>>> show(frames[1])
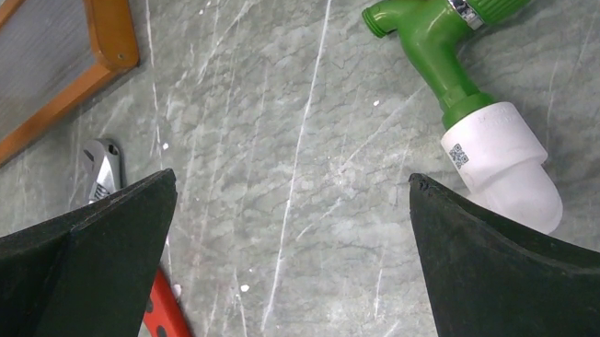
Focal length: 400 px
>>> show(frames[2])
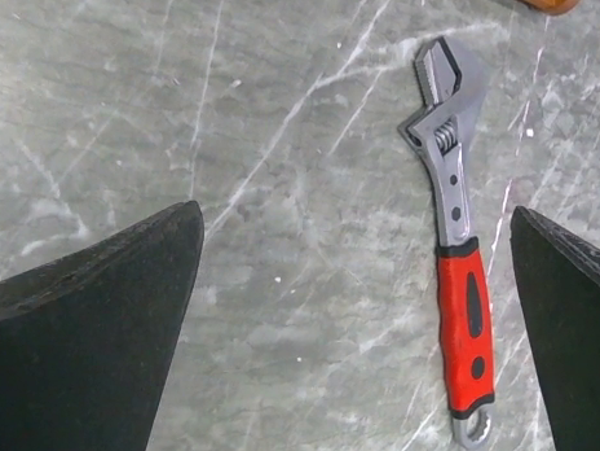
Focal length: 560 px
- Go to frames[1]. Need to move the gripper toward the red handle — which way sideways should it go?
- left
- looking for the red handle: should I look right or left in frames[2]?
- right
